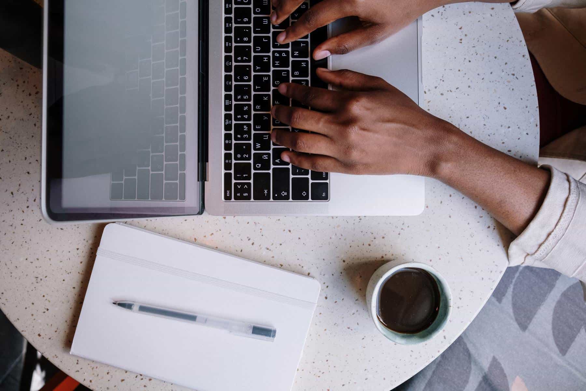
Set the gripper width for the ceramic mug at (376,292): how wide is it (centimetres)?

That'd be about 7.8 cm.

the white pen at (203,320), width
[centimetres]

About 0.9 cm.

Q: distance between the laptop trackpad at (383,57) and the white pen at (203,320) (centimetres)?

About 30.6 cm apart.

